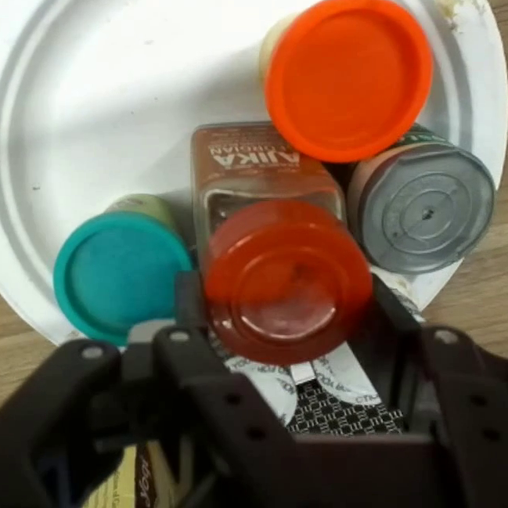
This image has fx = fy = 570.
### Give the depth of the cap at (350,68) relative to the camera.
7.0 inches

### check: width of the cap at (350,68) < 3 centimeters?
No

